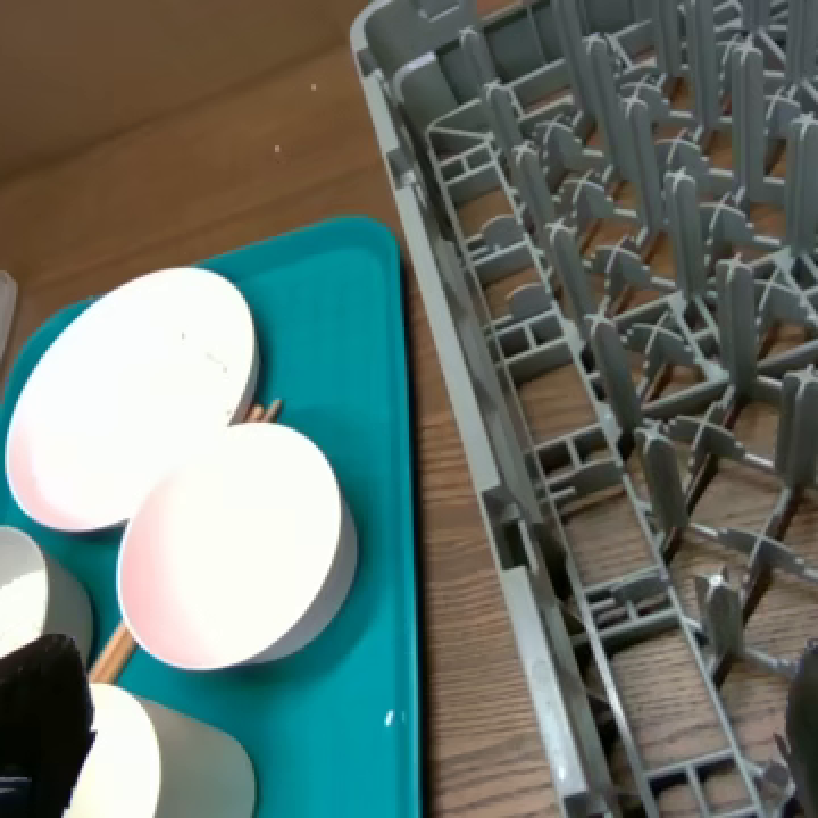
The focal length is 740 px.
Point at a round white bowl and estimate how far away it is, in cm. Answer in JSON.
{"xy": [237, 560], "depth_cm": 37.9}
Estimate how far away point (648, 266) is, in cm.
38.6
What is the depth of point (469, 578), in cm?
34.6
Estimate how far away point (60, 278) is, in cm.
59.3
